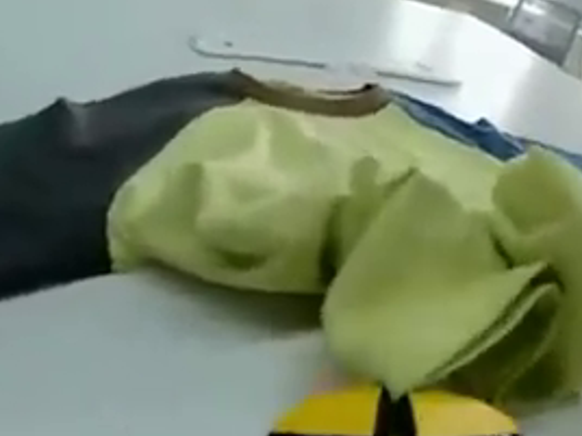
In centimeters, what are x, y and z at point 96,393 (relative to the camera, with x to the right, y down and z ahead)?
(-6.9, 5.9, 13.9)

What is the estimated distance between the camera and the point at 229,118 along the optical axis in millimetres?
284

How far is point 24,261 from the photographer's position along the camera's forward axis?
17.2 cm

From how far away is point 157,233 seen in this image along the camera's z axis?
0.183 m

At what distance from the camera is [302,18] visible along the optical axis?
0.580m

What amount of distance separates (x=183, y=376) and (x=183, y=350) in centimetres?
1.1

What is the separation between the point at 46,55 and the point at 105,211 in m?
0.240

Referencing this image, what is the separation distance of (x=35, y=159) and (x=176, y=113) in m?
0.097

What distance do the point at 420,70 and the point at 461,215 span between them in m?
0.375

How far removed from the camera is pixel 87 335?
6.15 inches

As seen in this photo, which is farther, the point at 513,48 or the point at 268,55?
the point at 513,48

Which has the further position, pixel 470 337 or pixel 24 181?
pixel 24 181

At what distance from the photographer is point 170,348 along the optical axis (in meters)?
0.160

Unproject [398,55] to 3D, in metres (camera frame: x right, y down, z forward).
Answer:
(0.127, -0.201, 0.526)

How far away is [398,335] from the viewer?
0.138m

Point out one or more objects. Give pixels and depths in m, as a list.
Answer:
- garment (396,231): 0.158 m

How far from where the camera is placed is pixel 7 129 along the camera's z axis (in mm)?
241

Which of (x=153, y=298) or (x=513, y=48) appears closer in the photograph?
(x=153, y=298)
